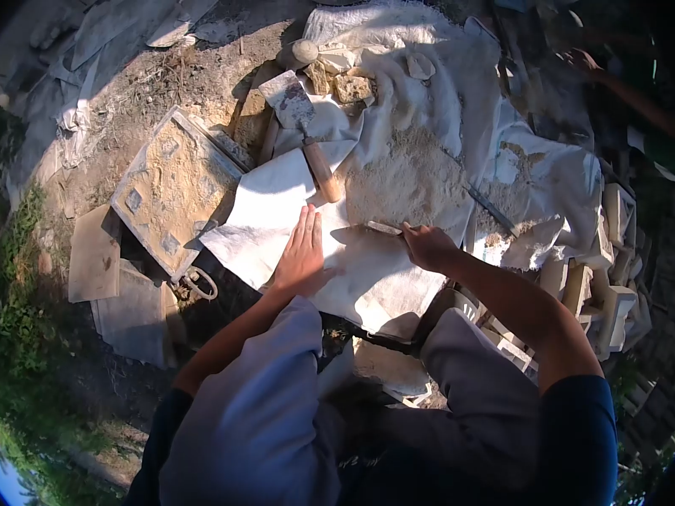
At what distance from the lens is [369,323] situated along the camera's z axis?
1.806 feet

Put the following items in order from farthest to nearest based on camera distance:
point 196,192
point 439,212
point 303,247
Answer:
point 439,212
point 303,247
point 196,192

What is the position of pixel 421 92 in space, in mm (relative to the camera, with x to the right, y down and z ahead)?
(190, -359, 480)

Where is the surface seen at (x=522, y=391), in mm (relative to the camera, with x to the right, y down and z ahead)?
(241, 174, 234)

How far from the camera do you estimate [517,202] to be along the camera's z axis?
54.4 centimetres

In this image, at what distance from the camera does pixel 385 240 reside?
555 millimetres

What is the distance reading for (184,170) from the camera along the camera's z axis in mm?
369

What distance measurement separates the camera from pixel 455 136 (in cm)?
50.4

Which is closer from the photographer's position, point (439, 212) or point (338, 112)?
point (338, 112)

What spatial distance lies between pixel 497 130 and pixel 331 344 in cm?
64.6

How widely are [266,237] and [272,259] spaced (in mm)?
49

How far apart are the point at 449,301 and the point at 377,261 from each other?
0.200 meters

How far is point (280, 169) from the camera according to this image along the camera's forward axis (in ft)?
1.366

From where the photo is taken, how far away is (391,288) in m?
0.549

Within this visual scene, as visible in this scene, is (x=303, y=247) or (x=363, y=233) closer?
(x=303, y=247)

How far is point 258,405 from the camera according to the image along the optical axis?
167 millimetres

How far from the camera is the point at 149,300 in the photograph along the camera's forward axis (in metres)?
0.469

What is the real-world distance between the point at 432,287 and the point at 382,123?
37.2 centimetres

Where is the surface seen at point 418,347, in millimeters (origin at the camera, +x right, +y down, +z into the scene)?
(199, 227, 580)

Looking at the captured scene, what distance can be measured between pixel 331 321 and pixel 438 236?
0.288m

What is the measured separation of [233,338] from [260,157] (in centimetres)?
33.6

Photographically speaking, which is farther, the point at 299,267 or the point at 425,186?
the point at 425,186

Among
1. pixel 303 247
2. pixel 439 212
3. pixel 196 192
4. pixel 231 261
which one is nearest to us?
pixel 196 192
